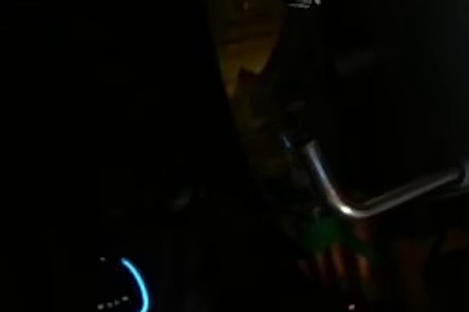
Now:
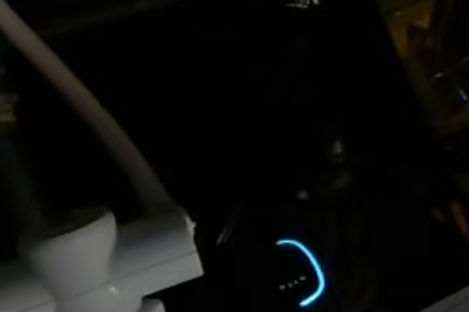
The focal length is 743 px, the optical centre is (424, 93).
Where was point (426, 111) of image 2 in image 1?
[248, 151]
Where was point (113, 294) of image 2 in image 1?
out of view
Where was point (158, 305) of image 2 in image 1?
out of view
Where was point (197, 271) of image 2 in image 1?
out of view
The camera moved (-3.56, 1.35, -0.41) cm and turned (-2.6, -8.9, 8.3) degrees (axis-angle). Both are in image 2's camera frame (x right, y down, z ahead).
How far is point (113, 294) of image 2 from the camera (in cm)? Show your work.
Same point in image 1: out of view, so can't triangulate
Estimated depth ≈ 26.1 cm
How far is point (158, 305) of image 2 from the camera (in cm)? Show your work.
Same point in image 1: out of view, so can't triangulate
Estimated depth ≈ 27.7 cm
